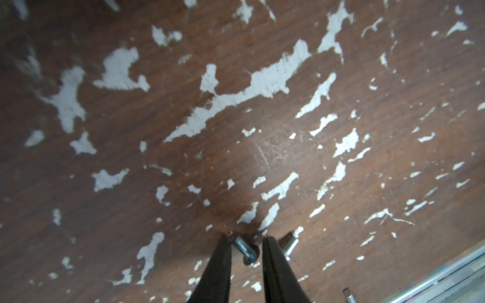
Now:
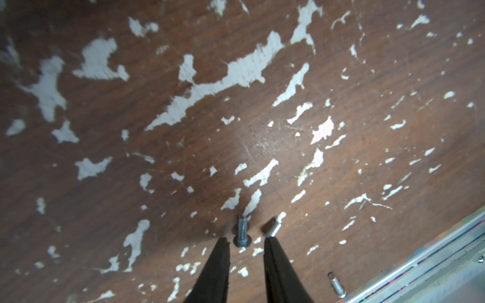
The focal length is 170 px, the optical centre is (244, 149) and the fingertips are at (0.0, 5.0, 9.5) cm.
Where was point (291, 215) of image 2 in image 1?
[308, 230]
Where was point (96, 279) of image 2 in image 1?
[108, 291]
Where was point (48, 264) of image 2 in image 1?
[62, 275]
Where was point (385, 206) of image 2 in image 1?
[407, 222]
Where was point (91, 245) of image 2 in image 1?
[105, 257]
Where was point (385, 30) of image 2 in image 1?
[418, 37]
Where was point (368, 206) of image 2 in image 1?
[389, 222]
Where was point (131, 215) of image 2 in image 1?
[145, 227]
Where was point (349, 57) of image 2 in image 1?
[379, 67]
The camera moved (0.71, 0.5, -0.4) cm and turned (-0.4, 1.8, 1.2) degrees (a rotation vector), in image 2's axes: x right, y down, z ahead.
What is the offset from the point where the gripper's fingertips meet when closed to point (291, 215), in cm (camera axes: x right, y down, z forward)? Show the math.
Match in image 1: (308, 230)
Lens distortion: small, but non-square pixels can throw off triangulation
Depth by eye ~ 11.1 cm
Right of the camera ~ 3.1 cm
Down from the camera ~ 4.0 cm
From the fingertips = (right, down, depth) - fingertips = (3.1, 4.0, 11.1) - (0.0, 5.0, 9.5) = (3.1, -1.0, 1.6) cm
Is that point where the fingertips would close? no
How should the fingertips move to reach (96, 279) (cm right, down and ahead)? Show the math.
Match in image 1: (108, 291)
Lens distortion: small
Corrected for the turn = (108, 291) rotated by (0.4, -1.8, -1.2) degrees = (103, 296)
Disparity in y = 296 - 279 = 17 px
Pixels from centre = 296 - 149 = 147 px
Depth = (focal length * move down - pixels from centre * move ahead) / disparity = (170 * 0.5 - 147 * (-0.4)) / 17 = (85 - (-58.8)) / 17 = 143.8 / 17 = 8.5 cm
Right of the camera ~ -7.4 cm
Down from the camera ~ 6.1 cm
From the fingertips = (right, down, depth) - fingertips = (-7.4, 6.1, 8.5) - (0.0, 5.0, 9.5) = (-7.4, 1.1, -1.0) cm
Is that point where the fingertips would close? no
